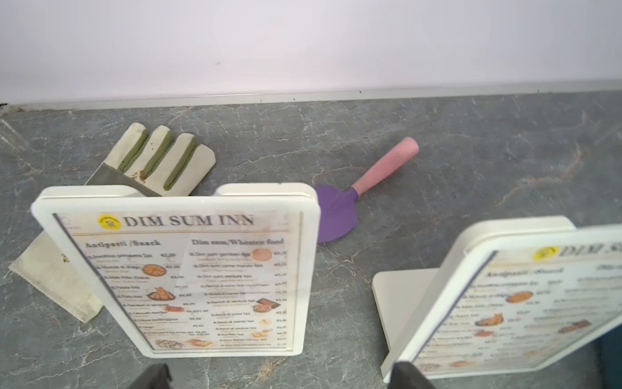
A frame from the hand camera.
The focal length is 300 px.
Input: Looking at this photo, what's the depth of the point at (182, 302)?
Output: Approximately 23.3 cm
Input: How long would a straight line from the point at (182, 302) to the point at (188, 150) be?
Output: Approximately 25.1 cm
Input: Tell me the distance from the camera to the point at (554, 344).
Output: Approximately 29.1 cm
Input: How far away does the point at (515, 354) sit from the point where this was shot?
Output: Approximately 30.2 cm
